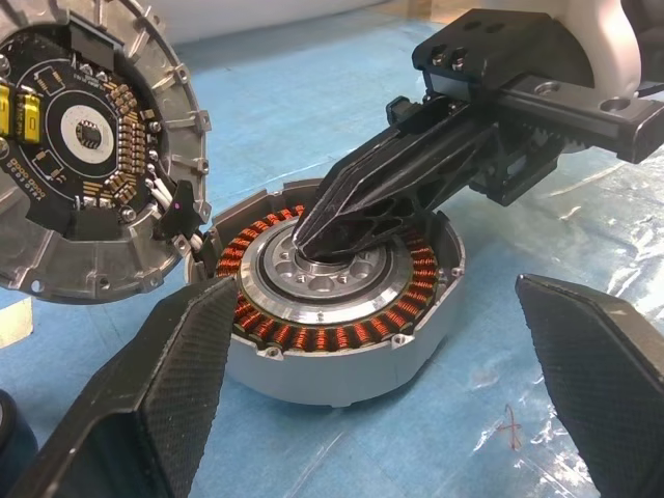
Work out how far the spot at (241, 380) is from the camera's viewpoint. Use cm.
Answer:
12.6 cm.
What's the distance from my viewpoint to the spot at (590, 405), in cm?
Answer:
7.6 cm.
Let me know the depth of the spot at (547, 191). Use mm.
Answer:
226 mm.
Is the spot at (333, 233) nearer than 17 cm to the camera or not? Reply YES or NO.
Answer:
YES.
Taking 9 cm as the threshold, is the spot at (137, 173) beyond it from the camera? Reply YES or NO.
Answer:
YES.
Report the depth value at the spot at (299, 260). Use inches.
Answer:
5.6 in.
